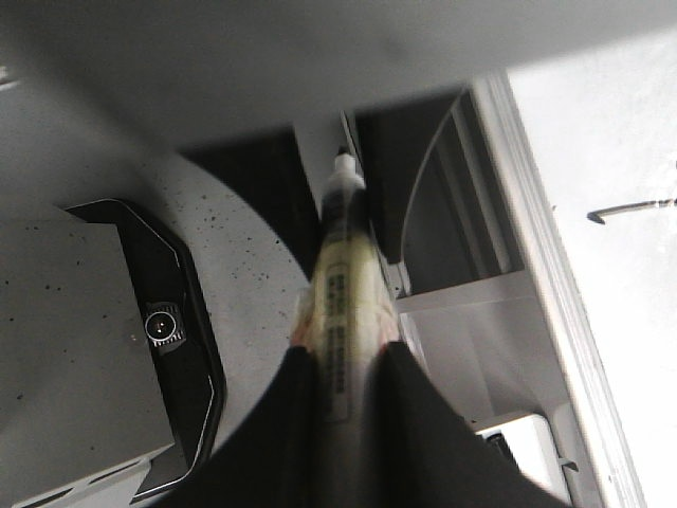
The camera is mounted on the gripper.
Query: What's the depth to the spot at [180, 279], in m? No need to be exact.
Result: roughly 0.95 m
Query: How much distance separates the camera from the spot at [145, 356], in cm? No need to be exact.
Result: roughly 81 cm
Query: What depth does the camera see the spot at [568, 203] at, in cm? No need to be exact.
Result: roughly 27 cm
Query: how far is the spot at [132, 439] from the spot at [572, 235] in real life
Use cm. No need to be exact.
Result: roughly 64 cm
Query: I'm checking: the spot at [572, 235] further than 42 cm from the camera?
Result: no
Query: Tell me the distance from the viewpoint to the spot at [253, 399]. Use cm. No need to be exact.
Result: roughly 103 cm
